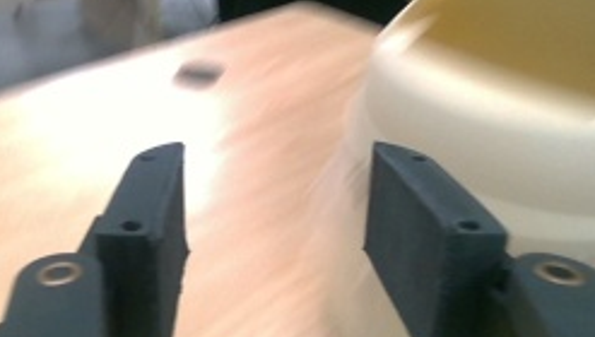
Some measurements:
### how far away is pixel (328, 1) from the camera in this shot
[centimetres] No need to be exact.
Close to 141 centimetres.

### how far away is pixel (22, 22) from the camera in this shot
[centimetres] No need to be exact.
Close to 200 centimetres.

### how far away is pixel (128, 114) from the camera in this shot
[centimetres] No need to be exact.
Close to 47 centimetres.

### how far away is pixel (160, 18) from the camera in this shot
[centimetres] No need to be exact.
Close to 169 centimetres.

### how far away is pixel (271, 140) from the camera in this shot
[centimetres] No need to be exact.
Close to 45 centimetres.

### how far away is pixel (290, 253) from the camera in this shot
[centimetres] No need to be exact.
Close to 35 centimetres.

